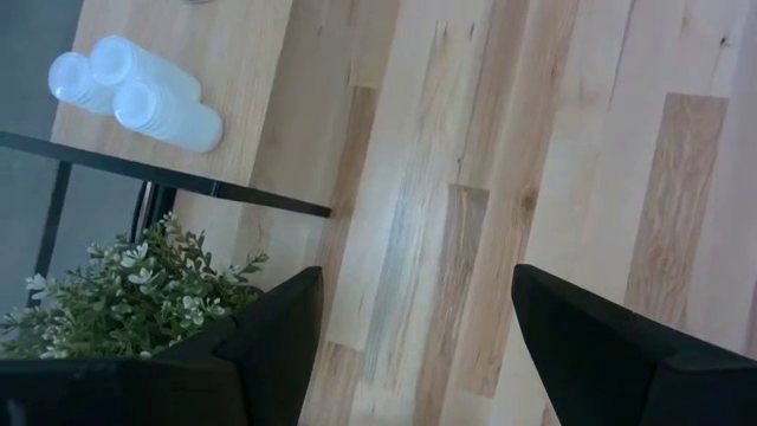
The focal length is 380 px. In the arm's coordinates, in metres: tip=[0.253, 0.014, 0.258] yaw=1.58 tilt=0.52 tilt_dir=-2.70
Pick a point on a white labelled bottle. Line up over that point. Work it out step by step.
White labelled bottle: pixel (124, 63)
Going straight down, the gripper lands at: (459, 269)
Offset right in the image ≈ -0.182 m
Offset up in the image ≈ 0.124 m
Image right, in the arm's axes = (cos(yaw), sin(yaw)) = (cos(1.58), sin(1.58)) = (-0.009, 1.000)
Image up, in the arm's axes = (-sin(yaw), cos(yaw)) = (-1.000, -0.009)
Move = offset right × image right + offset up × image up = -0.182 × (-0.009, 1.000) + 0.124 × (-1.000, -0.009) = (-0.122, -0.183) m
New position = tip + move = (0.253, 0.014) + (-0.122, -0.183) = (0.131, -0.169) m
Distance to move = √((-0.122)² + (-0.183)²) = 0.220 m
Already lined up (within 0.02 m)? 0.220 ≥ 0.02, so no
